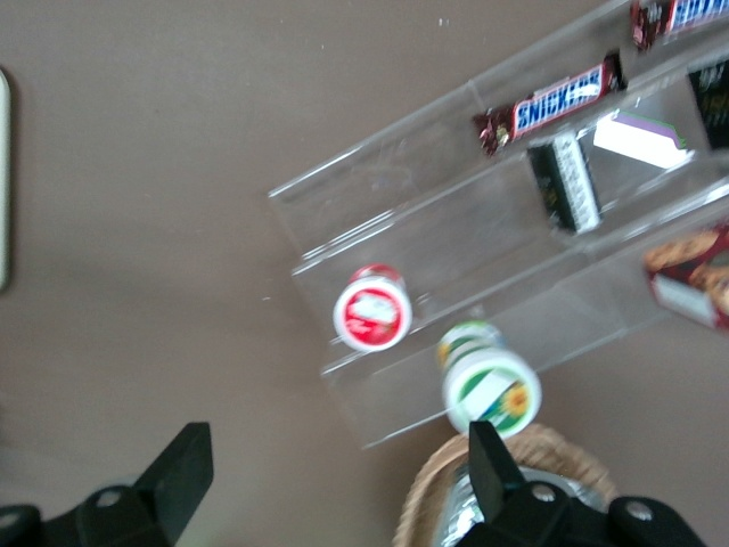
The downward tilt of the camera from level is 79 deg.
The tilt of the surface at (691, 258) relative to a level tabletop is 89 deg.
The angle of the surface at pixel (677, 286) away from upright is 1 deg.
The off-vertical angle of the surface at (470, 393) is 87 deg.
